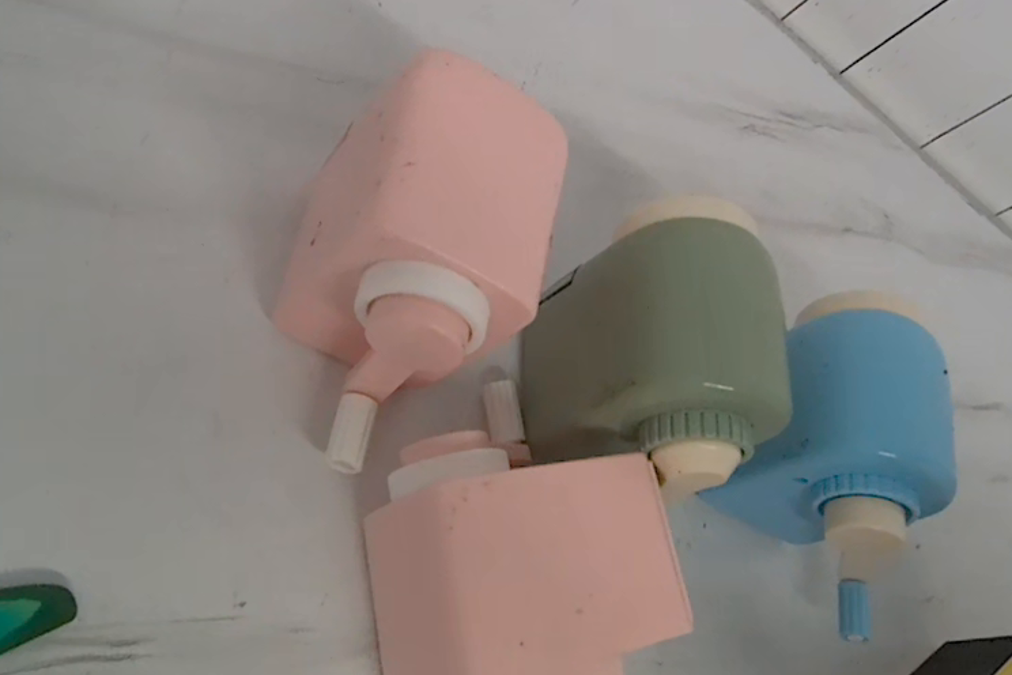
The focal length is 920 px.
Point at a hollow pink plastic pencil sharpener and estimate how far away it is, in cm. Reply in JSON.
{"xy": [517, 591], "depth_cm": 23.3}
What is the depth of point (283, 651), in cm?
24.6
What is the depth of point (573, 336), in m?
0.30
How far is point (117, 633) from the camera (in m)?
0.23
